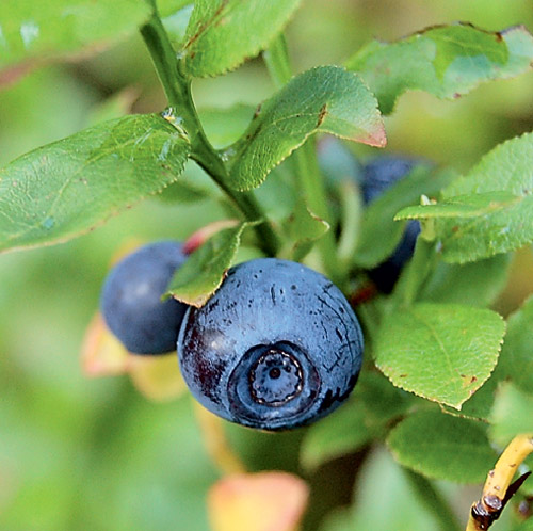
How far is the berry stem near (306, 166) to the green leaf near (303, 119)?
10 mm

Do you know how wide the berry stem near (306, 166) is?
1 mm

